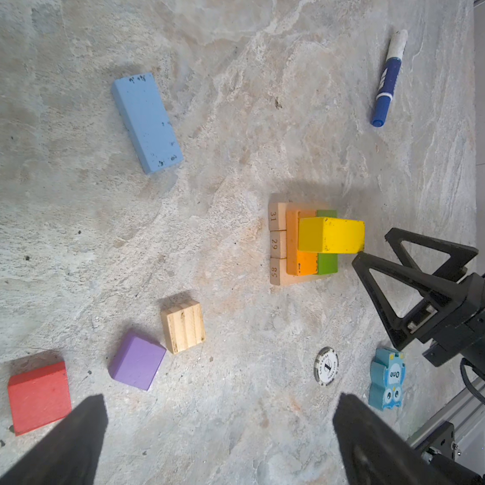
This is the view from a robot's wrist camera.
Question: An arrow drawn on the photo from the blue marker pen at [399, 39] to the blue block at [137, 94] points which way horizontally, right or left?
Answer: left

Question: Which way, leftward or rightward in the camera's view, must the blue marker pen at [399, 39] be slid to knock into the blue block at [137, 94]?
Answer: leftward

